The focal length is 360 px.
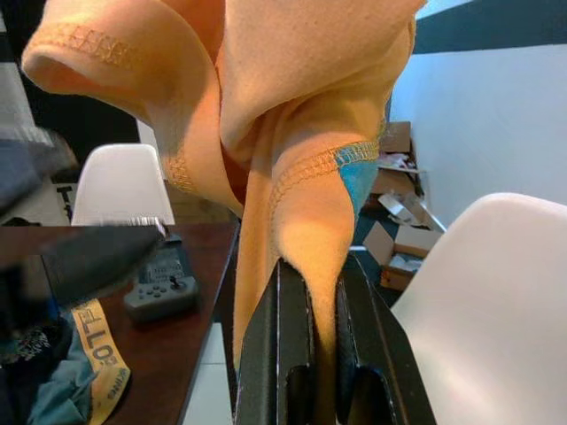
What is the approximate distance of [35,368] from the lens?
36.7 cm

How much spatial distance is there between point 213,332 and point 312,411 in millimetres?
418

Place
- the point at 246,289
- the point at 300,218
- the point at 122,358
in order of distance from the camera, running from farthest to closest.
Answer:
the point at 122,358 → the point at 246,289 → the point at 300,218

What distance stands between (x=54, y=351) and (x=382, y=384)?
438 millimetres

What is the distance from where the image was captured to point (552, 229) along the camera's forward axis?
23.44 inches

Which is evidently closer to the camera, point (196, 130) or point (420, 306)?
point (196, 130)

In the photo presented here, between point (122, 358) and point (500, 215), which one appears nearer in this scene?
point (122, 358)

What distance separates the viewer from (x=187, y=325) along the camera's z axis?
459mm

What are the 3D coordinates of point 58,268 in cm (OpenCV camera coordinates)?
(-10.1, 2.8, 16.5)

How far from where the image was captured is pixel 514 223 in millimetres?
636

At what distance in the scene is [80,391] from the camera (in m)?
0.349

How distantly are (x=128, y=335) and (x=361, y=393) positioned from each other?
447 millimetres

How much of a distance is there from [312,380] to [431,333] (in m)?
0.749

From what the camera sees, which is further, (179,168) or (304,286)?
(179,168)

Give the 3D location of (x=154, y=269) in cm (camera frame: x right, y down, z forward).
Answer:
(-18.2, 8.9, 52.1)

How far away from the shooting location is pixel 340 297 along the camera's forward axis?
0.075 meters

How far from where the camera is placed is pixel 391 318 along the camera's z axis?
7.3 cm

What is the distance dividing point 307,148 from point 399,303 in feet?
2.477

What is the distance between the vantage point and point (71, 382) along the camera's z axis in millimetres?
364

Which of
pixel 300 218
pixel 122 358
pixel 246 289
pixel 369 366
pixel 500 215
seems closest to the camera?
pixel 369 366

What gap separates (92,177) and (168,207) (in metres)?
0.265

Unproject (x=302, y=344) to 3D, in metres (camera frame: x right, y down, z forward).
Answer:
(0.004, 0.025, 0.066)

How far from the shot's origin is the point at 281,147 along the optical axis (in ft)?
0.380
